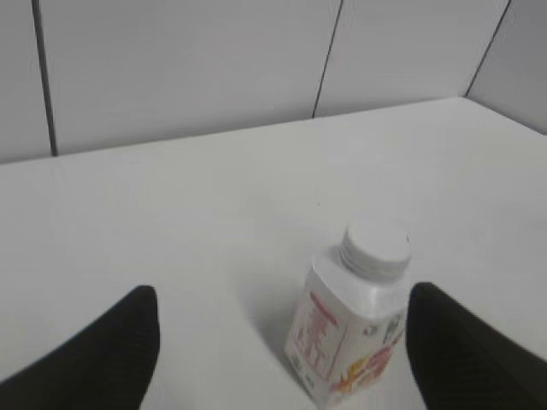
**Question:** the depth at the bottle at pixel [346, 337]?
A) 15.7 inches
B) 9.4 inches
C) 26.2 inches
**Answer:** B

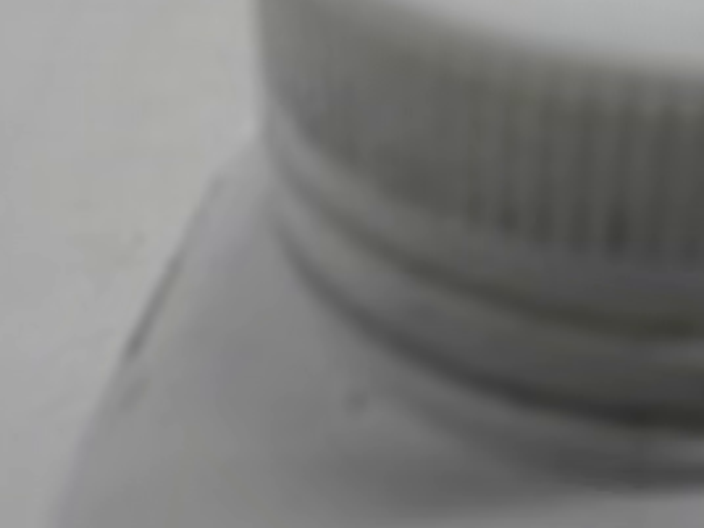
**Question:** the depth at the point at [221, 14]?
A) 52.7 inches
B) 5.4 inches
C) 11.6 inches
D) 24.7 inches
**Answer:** C

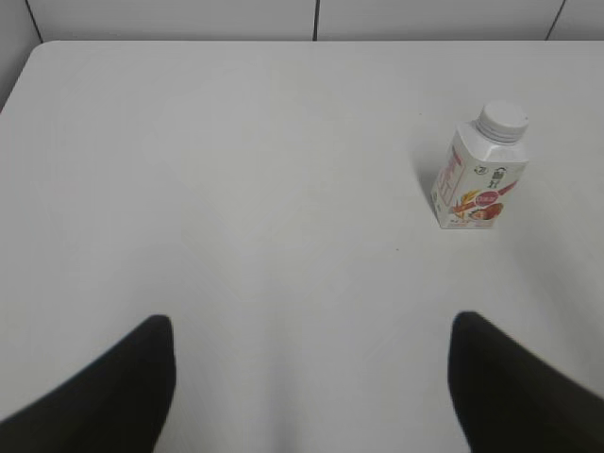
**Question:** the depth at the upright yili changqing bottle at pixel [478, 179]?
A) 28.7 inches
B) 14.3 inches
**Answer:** B

